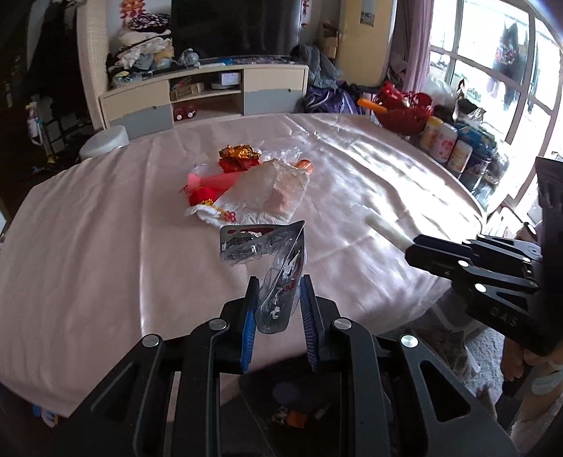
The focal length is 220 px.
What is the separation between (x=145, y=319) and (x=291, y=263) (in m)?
0.158

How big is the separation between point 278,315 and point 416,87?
2085 millimetres

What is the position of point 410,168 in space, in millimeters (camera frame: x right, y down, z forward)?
(276, -129, 405)

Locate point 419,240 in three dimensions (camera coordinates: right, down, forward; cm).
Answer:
(11.3, 1.0, 15.6)

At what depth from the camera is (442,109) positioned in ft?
1.653

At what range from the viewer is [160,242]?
0.232 metres

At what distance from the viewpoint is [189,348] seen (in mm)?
62

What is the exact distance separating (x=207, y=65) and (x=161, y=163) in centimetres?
129.3

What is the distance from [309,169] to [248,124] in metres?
0.264

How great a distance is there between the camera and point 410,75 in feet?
4.261

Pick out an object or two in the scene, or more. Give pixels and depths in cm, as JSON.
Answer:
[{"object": "TV cabinet", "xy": [208, 92], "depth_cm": 127.3}, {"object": "pink-clothed table", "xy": [100, 247], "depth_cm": 21.6}, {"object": "white stool", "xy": [103, 140], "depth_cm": 83.9}, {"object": "tube", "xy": [384, 227], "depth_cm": 16.8}, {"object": "red basket", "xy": [405, 110], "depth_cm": 48.4}]

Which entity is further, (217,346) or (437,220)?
(437,220)

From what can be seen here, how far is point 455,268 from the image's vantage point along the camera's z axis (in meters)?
0.113

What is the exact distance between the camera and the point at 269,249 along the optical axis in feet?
0.397

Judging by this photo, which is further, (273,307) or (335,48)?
(335,48)

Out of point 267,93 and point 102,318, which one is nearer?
point 102,318

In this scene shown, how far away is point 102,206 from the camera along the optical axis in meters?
0.267

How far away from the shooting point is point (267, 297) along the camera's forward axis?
0.112 metres
